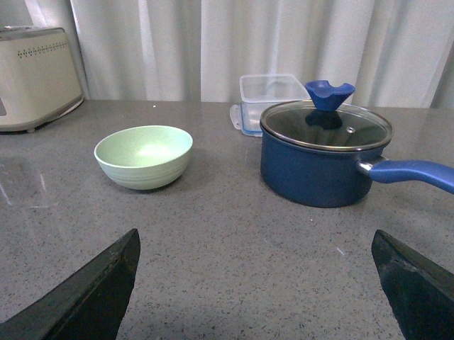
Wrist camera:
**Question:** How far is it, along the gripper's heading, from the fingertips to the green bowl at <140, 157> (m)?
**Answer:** 0.319 m

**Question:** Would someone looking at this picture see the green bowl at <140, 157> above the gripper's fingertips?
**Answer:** yes

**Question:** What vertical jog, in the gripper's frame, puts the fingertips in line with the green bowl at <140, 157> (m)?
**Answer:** down by 0.130 m

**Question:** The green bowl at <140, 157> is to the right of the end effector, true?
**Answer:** no

